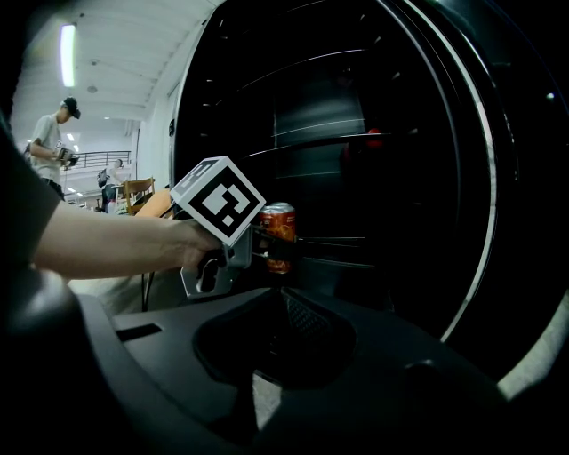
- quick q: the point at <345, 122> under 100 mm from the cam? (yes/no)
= No.
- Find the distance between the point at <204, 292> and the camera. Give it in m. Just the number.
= 0.147
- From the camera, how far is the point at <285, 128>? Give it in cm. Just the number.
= 37.7
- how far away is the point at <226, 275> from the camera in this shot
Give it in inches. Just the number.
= 6.3
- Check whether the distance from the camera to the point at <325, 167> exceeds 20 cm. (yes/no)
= Yes.
